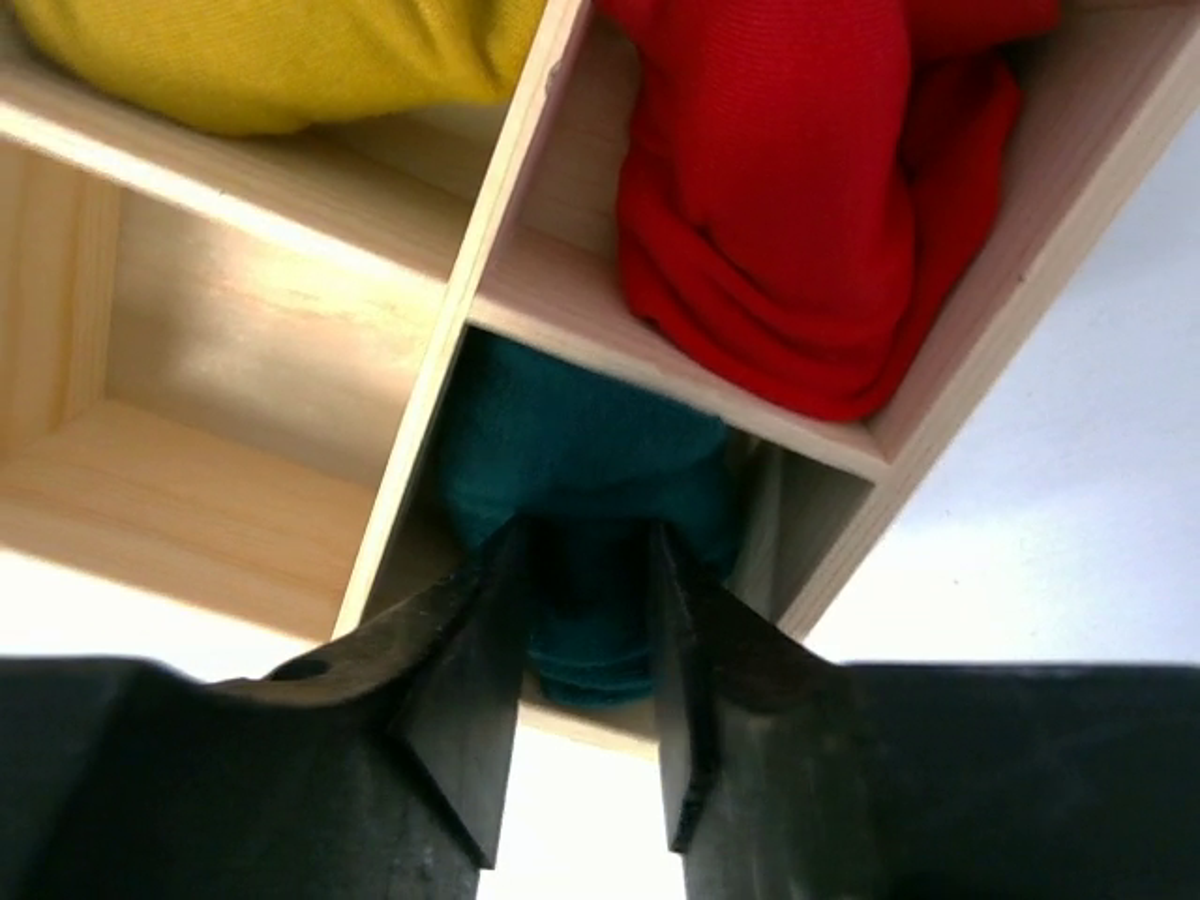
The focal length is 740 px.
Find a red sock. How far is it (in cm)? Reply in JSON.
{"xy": [810, 186], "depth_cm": 10.1}
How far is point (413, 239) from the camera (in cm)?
11.6
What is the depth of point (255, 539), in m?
0.152
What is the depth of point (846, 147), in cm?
9.7
